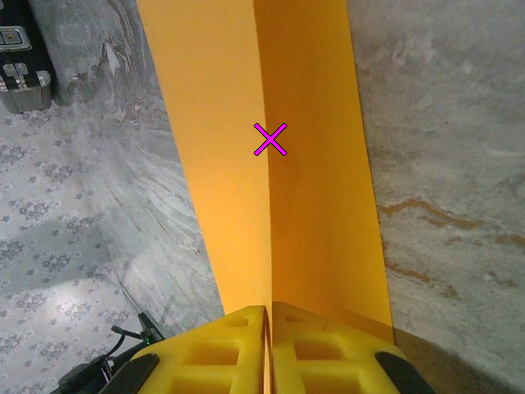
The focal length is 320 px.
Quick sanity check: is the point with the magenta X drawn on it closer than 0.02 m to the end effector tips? no
